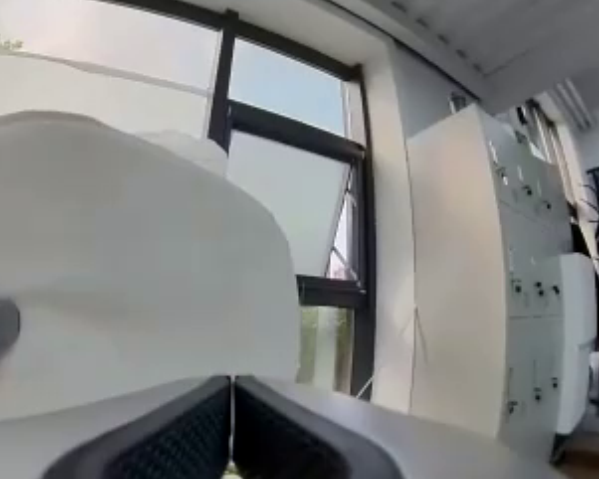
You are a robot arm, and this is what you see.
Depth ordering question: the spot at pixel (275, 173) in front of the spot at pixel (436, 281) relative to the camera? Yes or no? No.
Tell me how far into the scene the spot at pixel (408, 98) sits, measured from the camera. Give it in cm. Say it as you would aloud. One hundred seventy-two centimetres.
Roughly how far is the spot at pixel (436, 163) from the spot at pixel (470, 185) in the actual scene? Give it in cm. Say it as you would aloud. Twenty-one centimetres.
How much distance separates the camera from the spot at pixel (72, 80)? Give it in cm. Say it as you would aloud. One hundred four centimetres.
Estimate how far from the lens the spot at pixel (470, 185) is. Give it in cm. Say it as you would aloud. One hundred twenty-three centimetres.
